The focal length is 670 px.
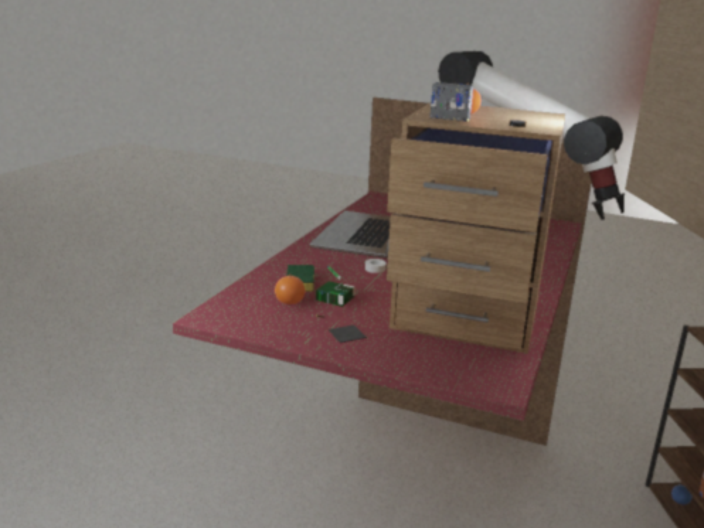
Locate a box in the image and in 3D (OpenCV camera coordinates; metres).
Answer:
(451, 101), at (0.206, -0.338, 1.389)

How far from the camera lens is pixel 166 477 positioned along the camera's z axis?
247.7 cm

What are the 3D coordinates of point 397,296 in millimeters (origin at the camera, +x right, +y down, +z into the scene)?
(103, 73, 1517)

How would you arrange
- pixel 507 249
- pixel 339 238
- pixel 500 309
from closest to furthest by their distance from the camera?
pixel 507 249 → pixel 500 309 → pixel 339 238

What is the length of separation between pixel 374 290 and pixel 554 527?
3.861ft

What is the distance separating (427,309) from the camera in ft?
4.810

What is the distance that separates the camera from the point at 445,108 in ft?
4.588

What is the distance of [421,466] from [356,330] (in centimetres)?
122.9

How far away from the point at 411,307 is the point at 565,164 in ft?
3.591

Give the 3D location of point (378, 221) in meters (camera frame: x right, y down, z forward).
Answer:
(0.091, -0.142, 2.246)

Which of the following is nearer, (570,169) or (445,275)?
(445,275)

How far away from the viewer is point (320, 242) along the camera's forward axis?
6.694ft

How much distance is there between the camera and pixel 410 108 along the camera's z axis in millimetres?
2458

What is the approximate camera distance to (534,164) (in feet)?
3.905

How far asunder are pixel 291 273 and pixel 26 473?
1434mm

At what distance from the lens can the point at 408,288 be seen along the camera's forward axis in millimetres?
1501

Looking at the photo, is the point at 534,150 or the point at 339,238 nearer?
the point at 534,150

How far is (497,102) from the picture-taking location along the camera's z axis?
173.0 centimetres
